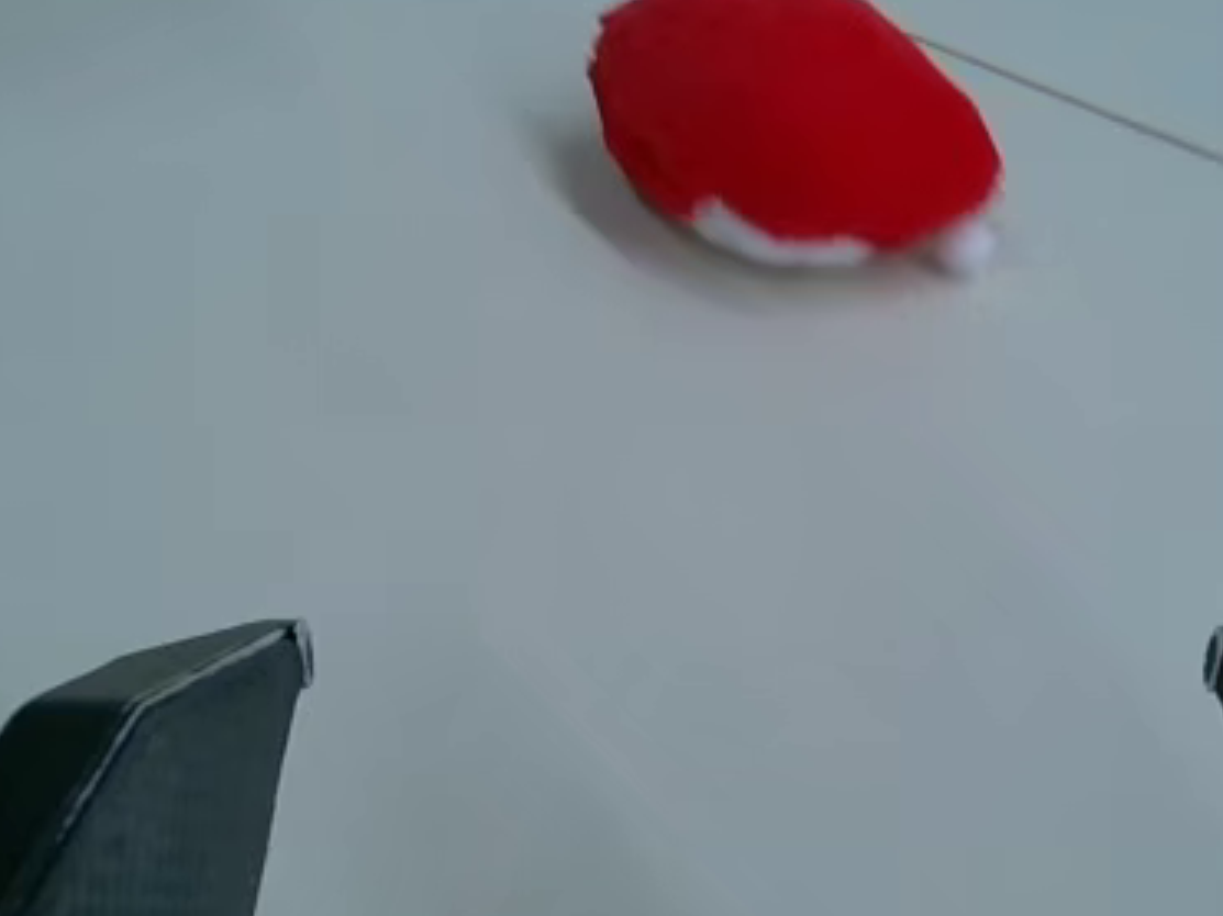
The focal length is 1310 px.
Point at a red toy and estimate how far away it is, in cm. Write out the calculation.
Location: (789, 103)
Edges: (594, 95), (996, 145)
Size in pixels = sqrt((996 - 594)**2 + (145 - 95)**2) = 405 px
Real size ~ 7.2 cm
Distance from the camera = focal length * real size / size in pixels = 1310 * 7.2 / 405 = 23.3 cm
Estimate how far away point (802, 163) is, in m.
0.213
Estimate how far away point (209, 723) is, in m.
0.080
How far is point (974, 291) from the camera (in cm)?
24.3
